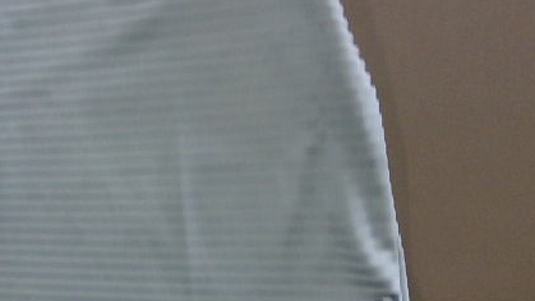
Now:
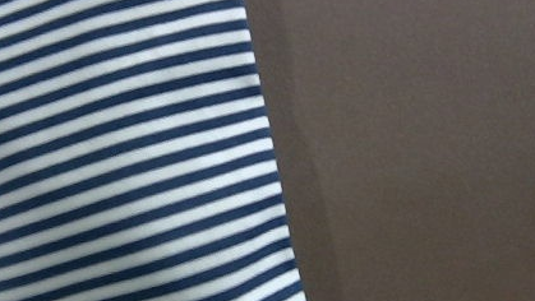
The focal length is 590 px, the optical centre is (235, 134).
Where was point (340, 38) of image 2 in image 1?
out of view
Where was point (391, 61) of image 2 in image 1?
out of view
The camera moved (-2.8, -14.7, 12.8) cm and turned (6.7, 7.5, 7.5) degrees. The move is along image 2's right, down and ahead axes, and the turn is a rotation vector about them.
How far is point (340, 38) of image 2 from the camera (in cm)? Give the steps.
In image 1: out of view, so can't triangulate
Depth by eye: about 17.2 cm
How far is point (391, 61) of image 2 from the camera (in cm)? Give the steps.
In image 1: out of view, so can't triangulate
Depth by eye: about 17.1 cm
